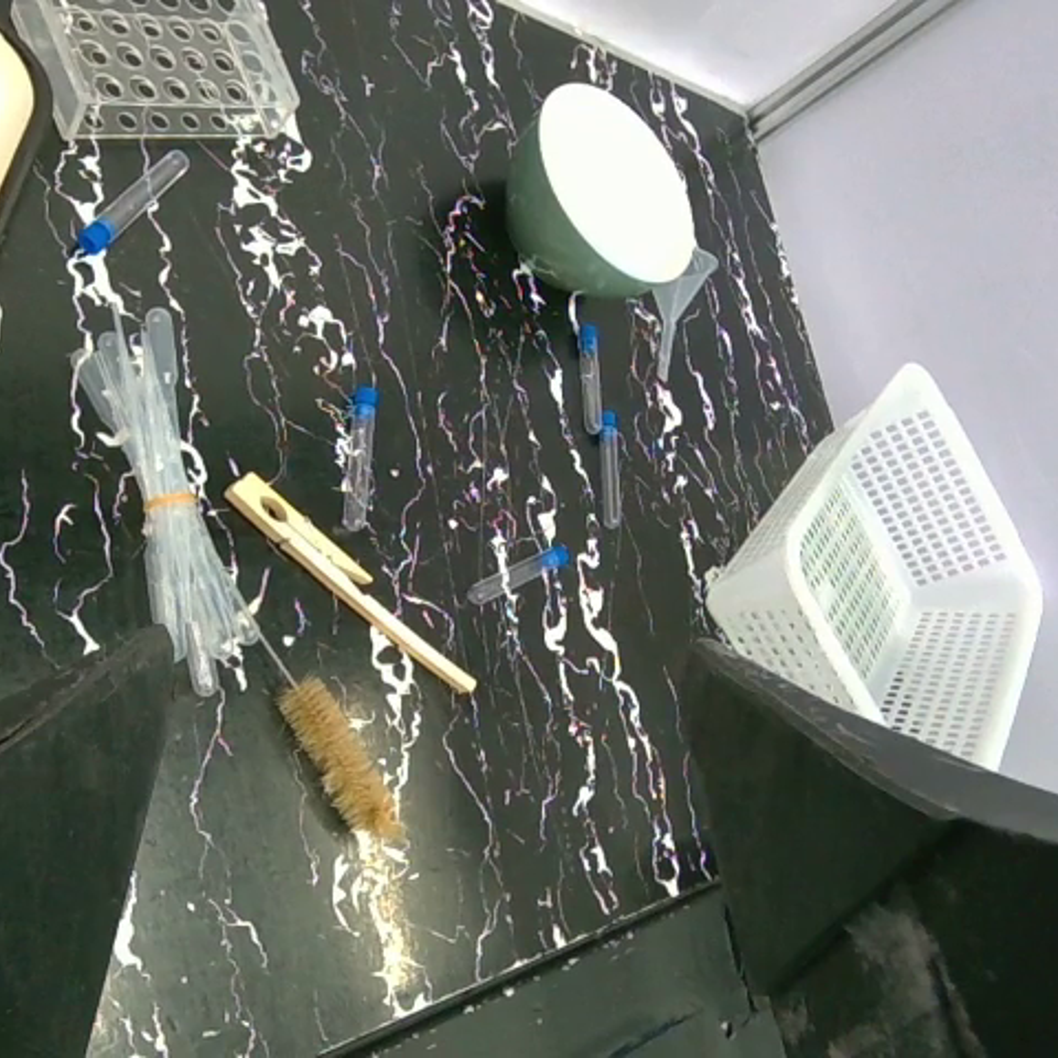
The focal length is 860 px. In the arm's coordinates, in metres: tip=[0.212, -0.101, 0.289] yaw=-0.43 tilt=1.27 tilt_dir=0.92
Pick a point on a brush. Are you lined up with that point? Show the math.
Brush: pixel (327, 737)
Going straight down, the gripper lands at: (50, 752)
Error right in the image ≈ 0.125 m
Error up in the image ≈ 0.015 m
Image right, in the arm's axes = (cos(yaw), sin(yaw)) = (cos(-0.43), sin(-0.43)) = (0.909, -0.417)
Image up, in the arm's axes = (-sin(yaw), cos(yaw)) = (0.417, 0.909)
Move = error right * image right + error up * image up = 0.125 * (0.909, -0.417) + 0.015 * (0.417, 0.909) = (0.120, -0.038) m
Goal = tip + move = (0.212, -0.101) + (0.120, -0.038) = (0.332, -0.139) m
Distance to move = sqrt(0.120^2 + (-0.038)^2) = 0.126 m
Lined up (within 0.02 m)? 0.126 >= 0.02, so no
